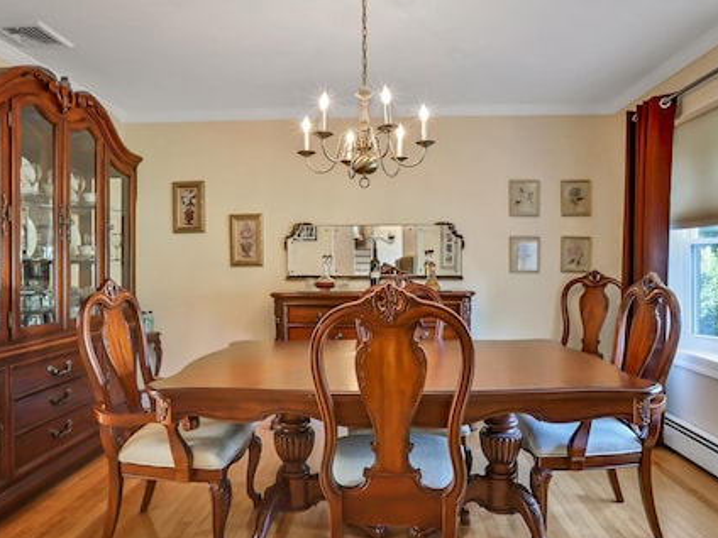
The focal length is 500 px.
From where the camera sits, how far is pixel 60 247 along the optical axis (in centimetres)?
273

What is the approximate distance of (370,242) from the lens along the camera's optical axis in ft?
13.2

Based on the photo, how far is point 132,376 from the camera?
6.78 feet

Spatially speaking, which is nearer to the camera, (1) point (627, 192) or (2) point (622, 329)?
(2) point (622, 329)

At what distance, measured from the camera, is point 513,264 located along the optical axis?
156 inches

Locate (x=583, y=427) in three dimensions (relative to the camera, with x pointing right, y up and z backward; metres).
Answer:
(0.84, -0.59, -1.85)

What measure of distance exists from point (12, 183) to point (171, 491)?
1.67 meters

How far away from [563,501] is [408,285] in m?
1.30

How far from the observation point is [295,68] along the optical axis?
126 inches

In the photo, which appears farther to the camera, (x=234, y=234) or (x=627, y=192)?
(x=234, y=234)

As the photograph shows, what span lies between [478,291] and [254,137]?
2.18m

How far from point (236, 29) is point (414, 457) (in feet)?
7.56

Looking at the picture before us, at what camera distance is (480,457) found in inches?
121

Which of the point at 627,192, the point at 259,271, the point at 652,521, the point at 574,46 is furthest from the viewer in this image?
the point at 259,271

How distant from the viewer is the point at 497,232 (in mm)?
3976

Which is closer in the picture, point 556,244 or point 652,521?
point 652,521

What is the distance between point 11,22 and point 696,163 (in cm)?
383

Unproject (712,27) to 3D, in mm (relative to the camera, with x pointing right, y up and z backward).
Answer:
(1888, 1287, -2676)

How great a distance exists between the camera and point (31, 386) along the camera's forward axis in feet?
7.98

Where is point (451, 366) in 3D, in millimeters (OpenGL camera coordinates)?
(374, -394, -2016)

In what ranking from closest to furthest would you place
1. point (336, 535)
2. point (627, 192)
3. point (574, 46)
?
point (336, 535) < point (574, 46) < point (627, 192)

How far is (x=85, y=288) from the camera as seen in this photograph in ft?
10.0

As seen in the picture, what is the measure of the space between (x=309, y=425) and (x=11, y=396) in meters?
1.35
